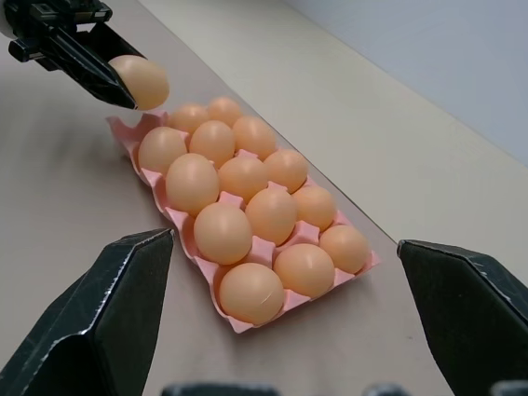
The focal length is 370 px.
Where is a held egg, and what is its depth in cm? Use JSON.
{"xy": [141, 82], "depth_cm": 27.9}
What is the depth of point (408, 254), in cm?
9.9
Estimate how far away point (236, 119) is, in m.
0.367
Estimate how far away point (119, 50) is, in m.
0.302
